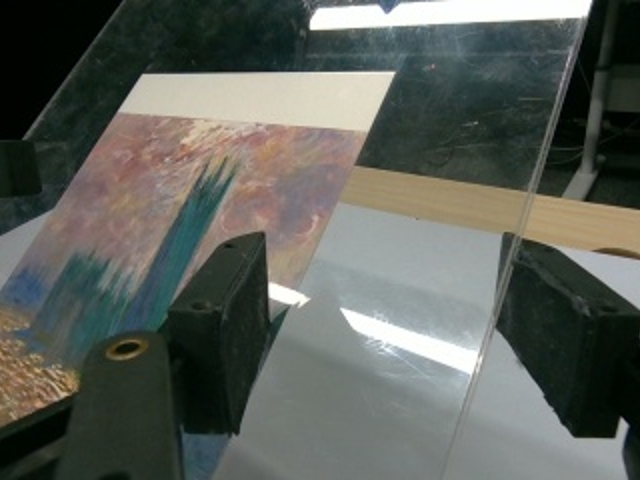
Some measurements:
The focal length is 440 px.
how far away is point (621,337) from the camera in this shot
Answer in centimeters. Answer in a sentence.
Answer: Looking through the camera, point (621,337) is about 6.5 centimeters away.
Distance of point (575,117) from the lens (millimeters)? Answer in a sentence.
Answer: In this image, the depth of point (575,117) is roughly 1773 millimeters.
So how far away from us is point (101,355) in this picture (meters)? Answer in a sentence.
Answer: Point (101,355) has a depth from the camera of 0.066 meters.
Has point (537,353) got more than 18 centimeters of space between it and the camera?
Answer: no
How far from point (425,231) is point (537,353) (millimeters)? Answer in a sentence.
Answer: Measured point to point, point (537,353) and point (425,231) are 62 millimeters apart.
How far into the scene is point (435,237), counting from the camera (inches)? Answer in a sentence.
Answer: From where the picture was taken, point (435,237) is about 5.3 inches away.
